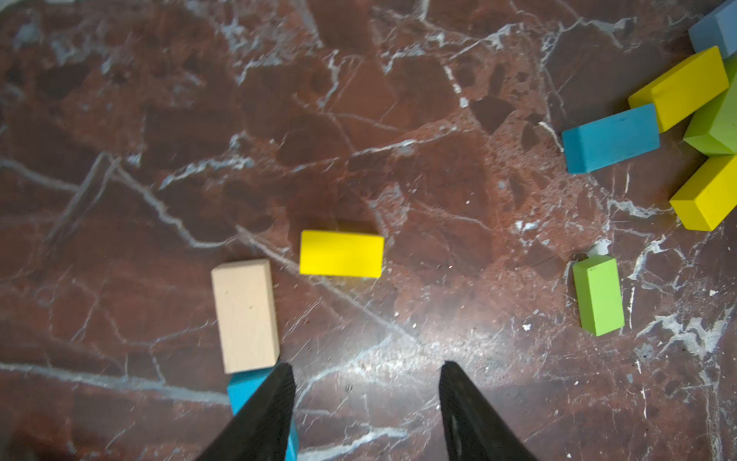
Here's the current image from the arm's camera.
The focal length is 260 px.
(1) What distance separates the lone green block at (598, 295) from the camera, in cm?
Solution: 19
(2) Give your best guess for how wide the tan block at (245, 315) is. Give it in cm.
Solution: 3
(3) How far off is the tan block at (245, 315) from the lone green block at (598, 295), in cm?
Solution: 24
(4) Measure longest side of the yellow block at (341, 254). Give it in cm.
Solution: 5
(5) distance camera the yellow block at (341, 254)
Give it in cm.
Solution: 16
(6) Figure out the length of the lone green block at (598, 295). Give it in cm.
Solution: 5
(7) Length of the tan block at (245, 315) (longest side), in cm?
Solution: 6
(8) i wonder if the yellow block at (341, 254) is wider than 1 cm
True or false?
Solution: True
